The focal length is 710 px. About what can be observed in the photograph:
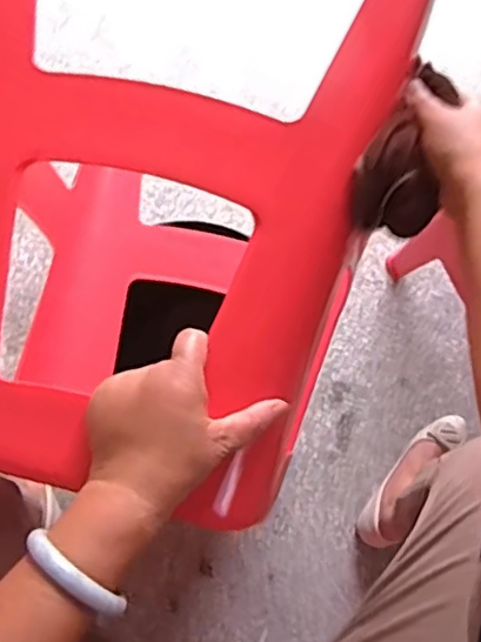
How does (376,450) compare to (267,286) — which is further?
(376,450)

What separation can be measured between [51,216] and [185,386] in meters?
0.43

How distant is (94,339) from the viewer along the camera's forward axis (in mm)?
839

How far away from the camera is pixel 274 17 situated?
145.1 cm

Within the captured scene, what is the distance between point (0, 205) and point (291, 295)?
0.23 metres

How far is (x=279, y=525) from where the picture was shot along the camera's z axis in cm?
107.9

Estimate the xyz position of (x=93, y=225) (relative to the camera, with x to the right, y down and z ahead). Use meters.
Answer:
(-0.171, -0.111, 0.836)

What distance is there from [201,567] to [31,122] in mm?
738

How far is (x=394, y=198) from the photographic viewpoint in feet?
1.76

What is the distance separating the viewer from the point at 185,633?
1034 mm

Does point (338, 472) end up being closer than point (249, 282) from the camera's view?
No

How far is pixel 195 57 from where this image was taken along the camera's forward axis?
136.0 cm

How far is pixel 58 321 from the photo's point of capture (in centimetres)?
83.6

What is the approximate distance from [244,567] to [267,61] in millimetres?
928

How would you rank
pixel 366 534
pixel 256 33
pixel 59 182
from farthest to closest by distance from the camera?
pixel 256 33 → pixel 366 534 → pixel 59 182

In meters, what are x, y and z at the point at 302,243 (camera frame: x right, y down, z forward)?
(0.047, -0.057, 0.524)

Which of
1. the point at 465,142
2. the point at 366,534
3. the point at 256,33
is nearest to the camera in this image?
the point at 465,142

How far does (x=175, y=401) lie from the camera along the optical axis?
458 mm

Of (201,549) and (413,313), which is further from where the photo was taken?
(413,313)

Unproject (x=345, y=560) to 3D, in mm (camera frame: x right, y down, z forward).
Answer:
(159, 364, 1055)

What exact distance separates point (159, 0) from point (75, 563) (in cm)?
129.0

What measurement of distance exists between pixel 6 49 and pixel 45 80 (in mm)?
45

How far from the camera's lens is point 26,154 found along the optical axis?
0.54 metres
